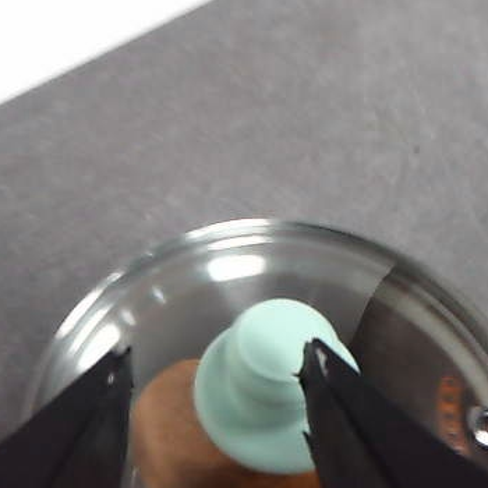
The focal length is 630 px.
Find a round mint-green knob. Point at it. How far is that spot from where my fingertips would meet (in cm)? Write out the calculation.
Where the fingertips would meet: pixel (223, 361), depth ≈ 12.3 cm
Round mint-green knob: pixel (250, 396), depth ≈ 17.3 cm
Ahead = object depth − fingertip depth = 17.3 − 12.3 = 5.0 cm
Right of the fingertips ≈ 0.8 cm
Down from the fingertips ≈ 2.2 cm
Distance = √(ahead² + right² + down²) = √(5.0² + 0.8² + 2.2²) = 5.5 cm
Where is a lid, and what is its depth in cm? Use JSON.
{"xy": [423, 345], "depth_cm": 22.2}
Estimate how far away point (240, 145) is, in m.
0.50
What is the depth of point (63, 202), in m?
0.47
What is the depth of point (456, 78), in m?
0.55
